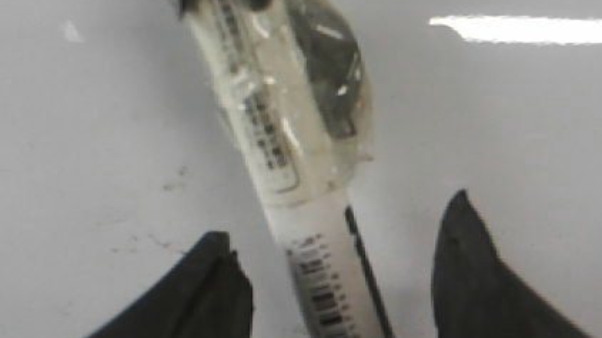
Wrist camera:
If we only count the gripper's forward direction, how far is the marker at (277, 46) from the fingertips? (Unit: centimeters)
1.4
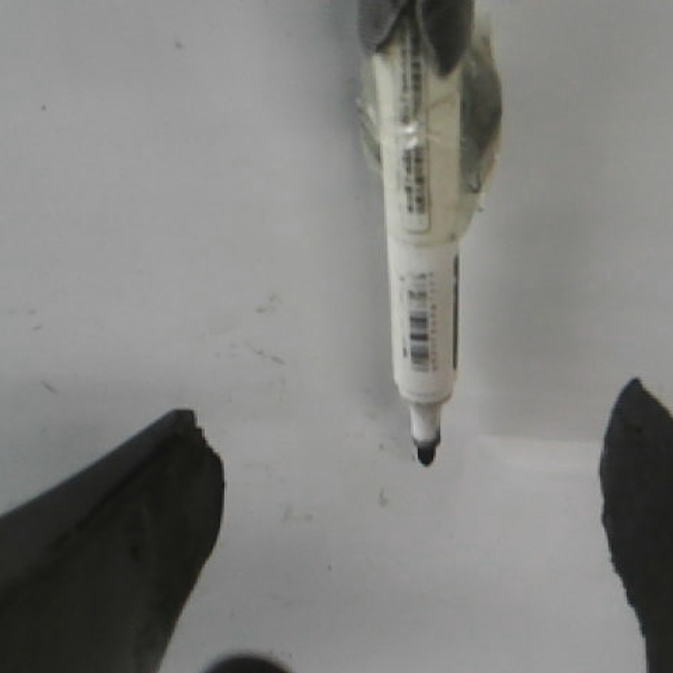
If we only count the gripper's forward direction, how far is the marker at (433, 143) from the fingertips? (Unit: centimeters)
2.7
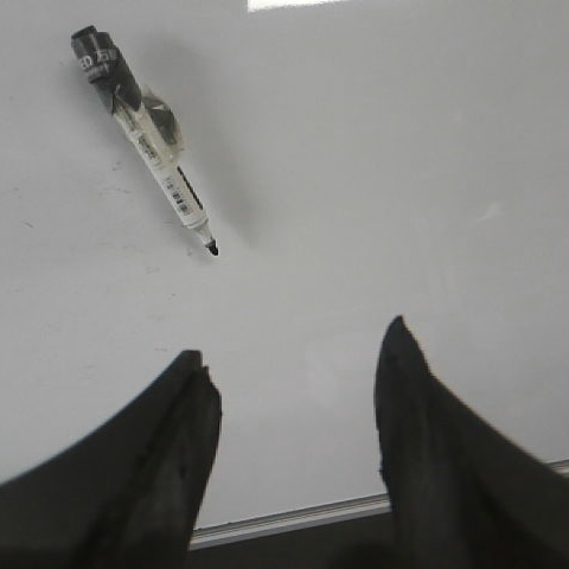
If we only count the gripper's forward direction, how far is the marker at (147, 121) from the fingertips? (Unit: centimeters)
21.1
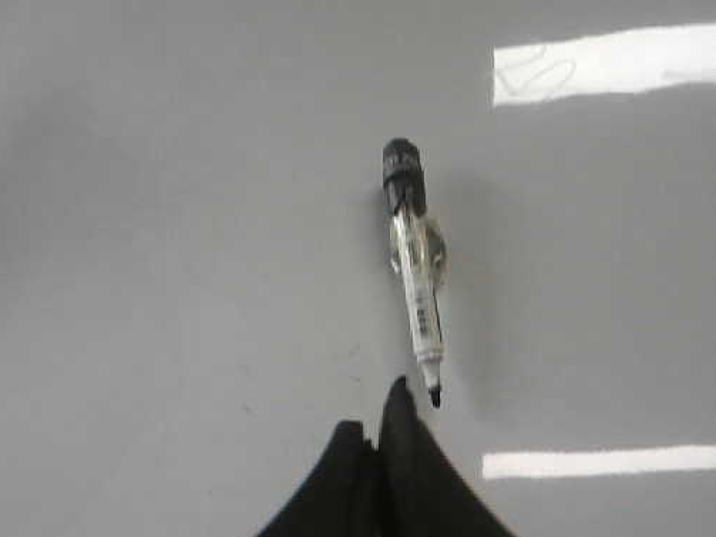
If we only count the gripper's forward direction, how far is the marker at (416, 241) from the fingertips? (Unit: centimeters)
24.9
